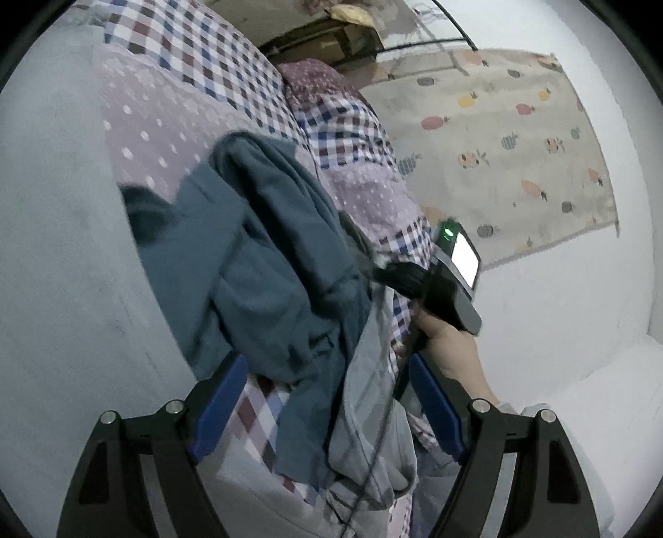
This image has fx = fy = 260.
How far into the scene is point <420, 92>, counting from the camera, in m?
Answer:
0.939
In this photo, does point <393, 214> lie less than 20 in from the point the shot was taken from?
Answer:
no
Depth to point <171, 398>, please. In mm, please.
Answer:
88
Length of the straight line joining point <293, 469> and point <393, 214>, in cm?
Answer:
65.2
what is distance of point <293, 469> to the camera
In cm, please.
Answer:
20.3
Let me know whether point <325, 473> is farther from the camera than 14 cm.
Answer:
yes
